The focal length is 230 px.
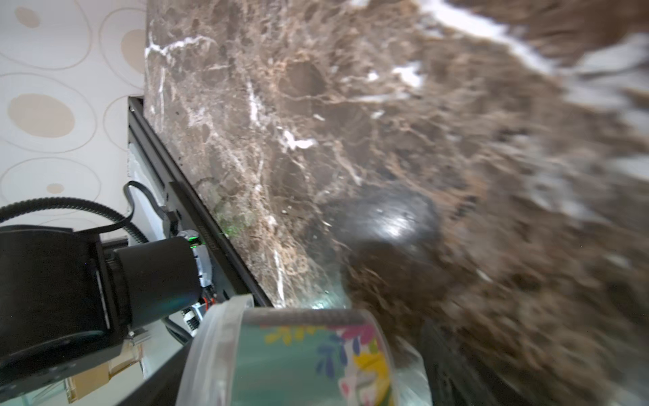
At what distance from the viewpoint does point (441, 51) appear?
8.3 cm

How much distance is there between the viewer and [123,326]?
16.3cm

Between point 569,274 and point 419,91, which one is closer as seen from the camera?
point 569,274

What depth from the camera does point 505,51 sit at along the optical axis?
0.072 metres

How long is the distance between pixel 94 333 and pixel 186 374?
13.5cm

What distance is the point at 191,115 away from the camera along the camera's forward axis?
0.740 feet

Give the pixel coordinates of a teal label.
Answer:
[298,358]

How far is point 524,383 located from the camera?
78 millimetres

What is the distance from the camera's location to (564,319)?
70 millimetres

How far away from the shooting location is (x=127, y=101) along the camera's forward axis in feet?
1.195

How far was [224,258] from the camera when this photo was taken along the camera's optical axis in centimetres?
20.3

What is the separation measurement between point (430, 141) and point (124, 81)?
0.460 meters

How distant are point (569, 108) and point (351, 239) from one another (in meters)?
0.088

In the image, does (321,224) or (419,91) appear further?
(321,224)

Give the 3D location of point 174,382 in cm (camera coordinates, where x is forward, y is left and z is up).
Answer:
(6.5, 4.3, -4.8)

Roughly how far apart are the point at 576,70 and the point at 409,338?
105 mm

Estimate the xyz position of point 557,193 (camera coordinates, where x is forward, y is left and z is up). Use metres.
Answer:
(0.068, -0.070, 0.002)

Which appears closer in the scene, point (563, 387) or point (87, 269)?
point (563, 387)
